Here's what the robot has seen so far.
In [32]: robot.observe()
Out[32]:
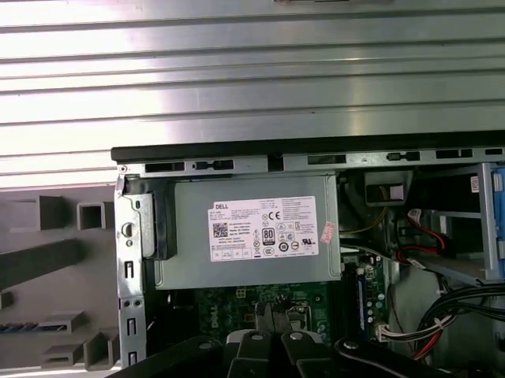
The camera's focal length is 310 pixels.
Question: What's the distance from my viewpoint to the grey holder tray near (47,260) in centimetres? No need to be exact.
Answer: Roughly 32 centimetres.

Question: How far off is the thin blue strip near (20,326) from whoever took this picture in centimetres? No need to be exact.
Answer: Roughly 35 centimetres.

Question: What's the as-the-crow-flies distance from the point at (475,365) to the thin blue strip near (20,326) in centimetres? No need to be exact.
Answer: Roughly 54 centimetres.

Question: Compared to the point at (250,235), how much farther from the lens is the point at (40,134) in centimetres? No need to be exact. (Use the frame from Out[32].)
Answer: Roughly 16 centimetres.

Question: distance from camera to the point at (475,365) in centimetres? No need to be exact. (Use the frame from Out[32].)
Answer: Roughly 37 centimetres.

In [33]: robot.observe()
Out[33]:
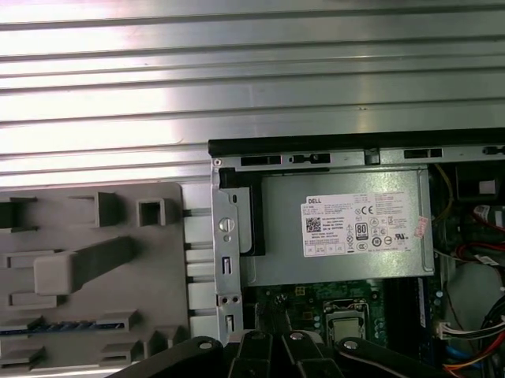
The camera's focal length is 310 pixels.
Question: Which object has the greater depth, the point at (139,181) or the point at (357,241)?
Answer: The point at (139,181).

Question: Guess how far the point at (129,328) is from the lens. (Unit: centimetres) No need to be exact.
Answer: Roughly 34 centimetres.

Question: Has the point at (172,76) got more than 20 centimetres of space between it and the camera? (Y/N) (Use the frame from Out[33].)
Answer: Y.

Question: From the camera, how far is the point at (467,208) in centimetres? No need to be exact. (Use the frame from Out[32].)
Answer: Roughly 25 centimetres.

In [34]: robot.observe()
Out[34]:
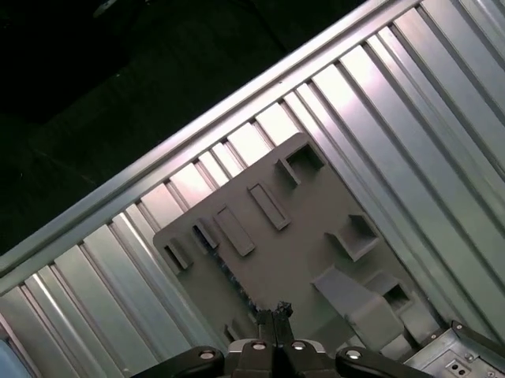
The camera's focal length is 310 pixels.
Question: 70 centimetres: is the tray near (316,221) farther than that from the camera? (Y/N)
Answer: N.

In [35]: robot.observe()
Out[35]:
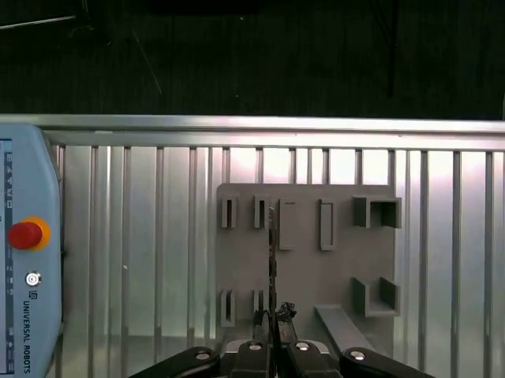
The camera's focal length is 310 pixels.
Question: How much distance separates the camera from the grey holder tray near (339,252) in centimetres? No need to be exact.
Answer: Roughly 36 centimetres.

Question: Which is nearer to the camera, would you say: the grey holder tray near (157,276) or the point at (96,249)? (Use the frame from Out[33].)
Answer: The point at (96,249).

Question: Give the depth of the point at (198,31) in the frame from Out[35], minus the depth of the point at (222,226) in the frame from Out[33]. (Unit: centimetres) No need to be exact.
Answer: 93 centimetres.

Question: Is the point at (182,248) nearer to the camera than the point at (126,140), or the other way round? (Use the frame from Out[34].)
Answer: The point at (182,248).

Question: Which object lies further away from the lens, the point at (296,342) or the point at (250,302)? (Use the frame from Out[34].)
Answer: The point at (250,302).

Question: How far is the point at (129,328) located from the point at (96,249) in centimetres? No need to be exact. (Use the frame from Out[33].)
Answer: Roughly 11 centimetres.

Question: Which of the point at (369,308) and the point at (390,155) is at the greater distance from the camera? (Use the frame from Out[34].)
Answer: The point at (390,155).

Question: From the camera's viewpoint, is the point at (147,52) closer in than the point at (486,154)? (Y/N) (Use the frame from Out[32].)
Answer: N.

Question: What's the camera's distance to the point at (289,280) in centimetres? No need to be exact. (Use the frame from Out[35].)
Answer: Roughly 36 centimetres.

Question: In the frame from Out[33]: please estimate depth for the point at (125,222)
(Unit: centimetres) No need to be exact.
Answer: Roughly 37 centimetres.

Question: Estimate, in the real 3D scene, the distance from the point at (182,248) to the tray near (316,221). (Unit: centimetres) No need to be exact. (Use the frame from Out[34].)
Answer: Roughly 15 centimetres.

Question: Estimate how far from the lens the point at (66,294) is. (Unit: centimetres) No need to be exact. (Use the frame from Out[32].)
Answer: Roughly 37 centimetres.

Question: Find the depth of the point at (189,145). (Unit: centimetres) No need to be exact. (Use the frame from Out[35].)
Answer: Roughly 37 centimetres.

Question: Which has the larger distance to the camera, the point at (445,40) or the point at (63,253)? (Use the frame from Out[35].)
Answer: The point at (445,40).

